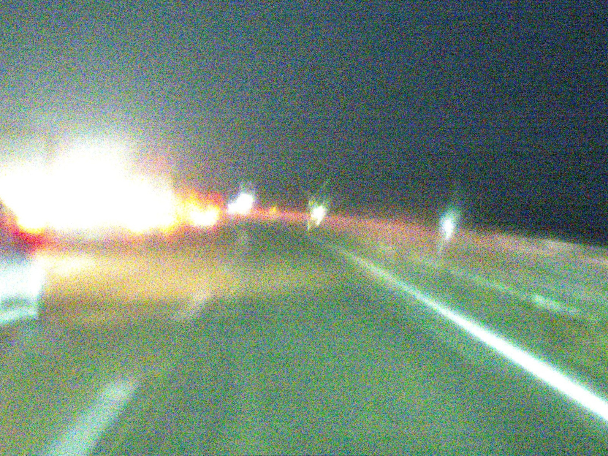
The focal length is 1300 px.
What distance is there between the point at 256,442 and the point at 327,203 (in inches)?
2630

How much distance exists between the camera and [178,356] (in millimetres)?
13089

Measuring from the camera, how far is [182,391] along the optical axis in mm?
10490

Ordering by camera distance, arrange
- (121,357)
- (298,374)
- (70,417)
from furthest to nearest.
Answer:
1. (121,357)
2. (298,374)
3. (70,417)

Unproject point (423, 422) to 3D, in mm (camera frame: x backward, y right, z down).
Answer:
(-9338, 858, 1384)

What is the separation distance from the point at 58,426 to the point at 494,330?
26.0 ft

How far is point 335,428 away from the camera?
354 inches

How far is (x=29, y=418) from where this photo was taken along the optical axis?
9345 mm

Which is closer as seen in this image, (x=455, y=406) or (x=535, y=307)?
(x=455, y=406)

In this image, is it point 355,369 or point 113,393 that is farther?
point 355,369

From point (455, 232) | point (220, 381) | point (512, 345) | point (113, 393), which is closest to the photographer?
point (113, 393)

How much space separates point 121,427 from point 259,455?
1298 millimetres

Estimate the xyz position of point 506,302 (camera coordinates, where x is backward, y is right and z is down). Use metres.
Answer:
(-18.25, 2.83, 1.03)

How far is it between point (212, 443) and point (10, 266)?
6.01 metres

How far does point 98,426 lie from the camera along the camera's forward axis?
892 centimetres

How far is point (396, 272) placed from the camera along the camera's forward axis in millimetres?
28927

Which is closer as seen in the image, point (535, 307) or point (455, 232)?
point (535, 307)

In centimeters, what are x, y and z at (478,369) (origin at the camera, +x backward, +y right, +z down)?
(-1209, 162, 130)

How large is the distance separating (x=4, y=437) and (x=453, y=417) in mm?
3192

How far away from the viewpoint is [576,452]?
26.8ft

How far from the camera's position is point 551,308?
1773 cm

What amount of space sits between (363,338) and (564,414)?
5566 mm

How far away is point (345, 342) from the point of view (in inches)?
591
